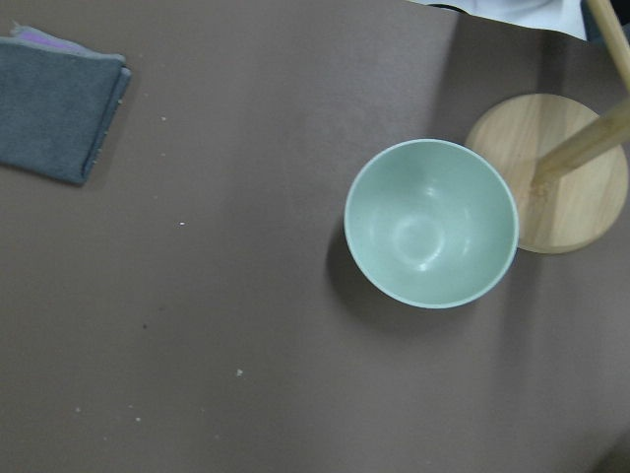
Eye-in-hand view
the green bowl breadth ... 13.3 centimeters
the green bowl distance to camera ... 39.7 centimeters
